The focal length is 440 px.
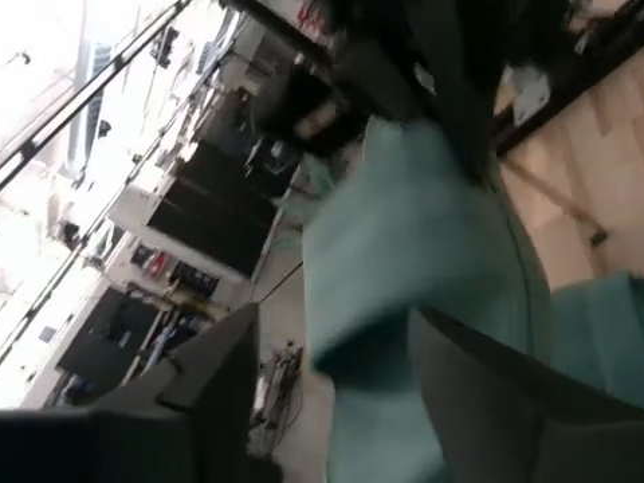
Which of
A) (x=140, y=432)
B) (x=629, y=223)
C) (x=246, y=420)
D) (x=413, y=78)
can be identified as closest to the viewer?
(x=140, y=432)

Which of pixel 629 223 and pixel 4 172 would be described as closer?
pixel 629 223

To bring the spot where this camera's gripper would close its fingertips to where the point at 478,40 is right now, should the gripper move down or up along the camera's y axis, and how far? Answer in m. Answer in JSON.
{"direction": "up", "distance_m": 0.097}

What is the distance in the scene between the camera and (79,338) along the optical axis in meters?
2.835

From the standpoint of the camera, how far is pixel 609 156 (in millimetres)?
468

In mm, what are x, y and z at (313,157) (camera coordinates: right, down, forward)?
(-5, -48, 250)

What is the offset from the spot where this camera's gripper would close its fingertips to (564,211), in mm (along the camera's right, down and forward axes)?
(258, -53, 375)

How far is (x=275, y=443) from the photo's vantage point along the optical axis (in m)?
3.030

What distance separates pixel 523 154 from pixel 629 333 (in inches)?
15.66

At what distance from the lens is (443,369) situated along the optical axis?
8.8 centimetres

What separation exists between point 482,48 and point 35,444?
18.6 centimetres

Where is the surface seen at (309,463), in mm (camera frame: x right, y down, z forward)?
(-75, 1277, 2479)

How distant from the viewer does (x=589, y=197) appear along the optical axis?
1.521ft

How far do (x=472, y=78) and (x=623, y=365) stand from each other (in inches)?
7.41

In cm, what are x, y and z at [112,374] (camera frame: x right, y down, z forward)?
(-142.1, 90.4, 284.2)

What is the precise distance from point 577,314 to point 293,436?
2.847 m

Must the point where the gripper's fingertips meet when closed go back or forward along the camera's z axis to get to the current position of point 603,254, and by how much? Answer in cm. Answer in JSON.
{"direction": "forward", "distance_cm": 30.6}

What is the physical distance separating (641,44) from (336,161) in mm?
459

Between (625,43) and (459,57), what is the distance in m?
0.466

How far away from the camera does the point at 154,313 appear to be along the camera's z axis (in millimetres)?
3131

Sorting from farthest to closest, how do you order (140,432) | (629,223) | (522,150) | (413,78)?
(522,150) > (629,223) > (413,78) > (140,432)

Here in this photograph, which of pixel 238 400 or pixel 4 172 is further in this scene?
pixel 4 172

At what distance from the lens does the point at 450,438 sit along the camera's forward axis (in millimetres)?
85

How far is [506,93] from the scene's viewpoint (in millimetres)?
692

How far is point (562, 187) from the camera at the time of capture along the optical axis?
0.505 m

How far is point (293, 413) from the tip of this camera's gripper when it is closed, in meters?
3.136

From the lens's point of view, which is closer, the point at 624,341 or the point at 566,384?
the point at 566,384
